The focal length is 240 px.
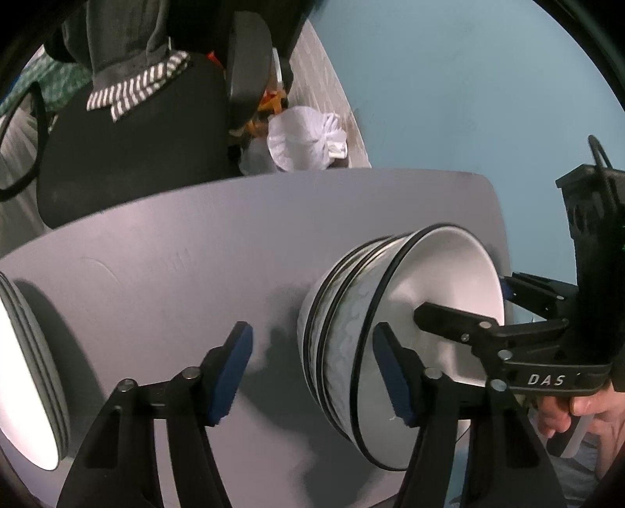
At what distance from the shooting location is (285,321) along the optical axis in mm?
159

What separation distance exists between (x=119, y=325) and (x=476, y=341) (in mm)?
214

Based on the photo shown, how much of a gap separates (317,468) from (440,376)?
17.5cm

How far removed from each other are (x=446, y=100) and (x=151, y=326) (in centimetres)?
46.9

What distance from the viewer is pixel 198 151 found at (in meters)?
0.348

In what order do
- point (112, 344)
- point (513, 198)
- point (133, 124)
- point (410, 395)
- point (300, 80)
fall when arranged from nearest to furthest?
point (410, 395)
point (112, 344)
point (513, 198)
point (133, 124)
point (300, 80)

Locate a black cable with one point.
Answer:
(599, 150)

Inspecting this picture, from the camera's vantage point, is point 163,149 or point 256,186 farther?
point 163,149

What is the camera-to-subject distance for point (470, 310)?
4.78 inches

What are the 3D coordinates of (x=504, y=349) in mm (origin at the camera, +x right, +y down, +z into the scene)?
(86, 38, 77)

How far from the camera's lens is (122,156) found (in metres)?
0.299

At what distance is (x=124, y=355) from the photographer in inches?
4.69

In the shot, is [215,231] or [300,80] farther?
[300,80]

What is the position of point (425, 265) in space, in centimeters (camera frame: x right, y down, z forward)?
(6.3, 0.1, 12.3)

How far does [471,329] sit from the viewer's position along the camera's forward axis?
0.327 feet

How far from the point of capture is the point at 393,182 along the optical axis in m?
0.195

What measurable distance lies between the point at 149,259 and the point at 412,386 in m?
0.159

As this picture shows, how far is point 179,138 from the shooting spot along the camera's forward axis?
335 millimetres
